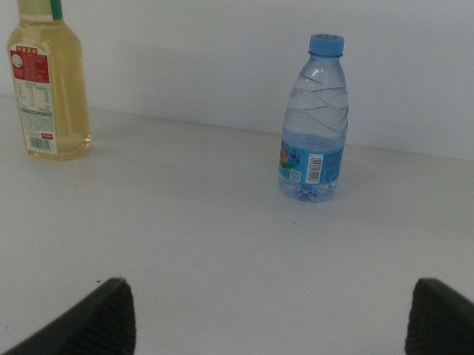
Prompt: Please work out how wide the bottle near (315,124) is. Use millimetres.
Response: 62 mm

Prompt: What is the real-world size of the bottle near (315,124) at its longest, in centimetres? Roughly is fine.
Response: 17 cm

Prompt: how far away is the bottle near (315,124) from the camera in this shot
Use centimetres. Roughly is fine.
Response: 45 cm

